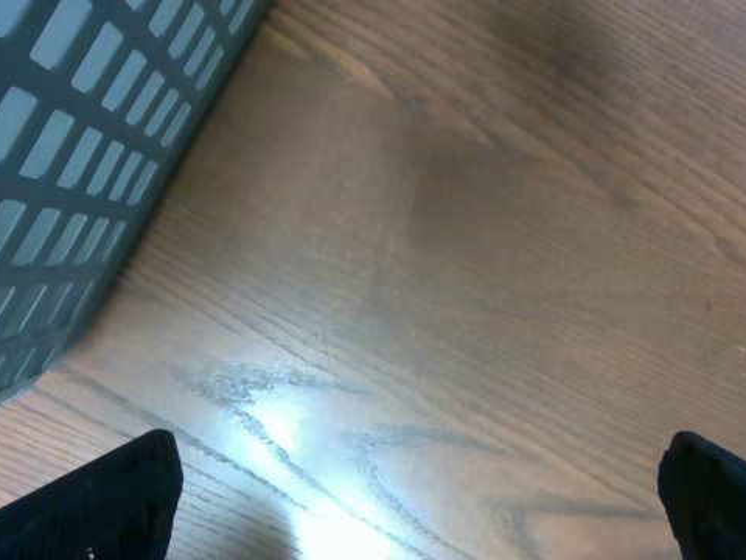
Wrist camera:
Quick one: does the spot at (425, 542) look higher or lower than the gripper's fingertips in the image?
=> lower
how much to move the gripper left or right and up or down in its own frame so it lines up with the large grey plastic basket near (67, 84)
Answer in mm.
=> 123 millimeters left and 57 millimeters up
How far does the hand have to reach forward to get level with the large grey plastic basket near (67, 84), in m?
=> about 0.118 meters
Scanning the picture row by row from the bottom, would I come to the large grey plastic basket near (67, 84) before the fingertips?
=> no
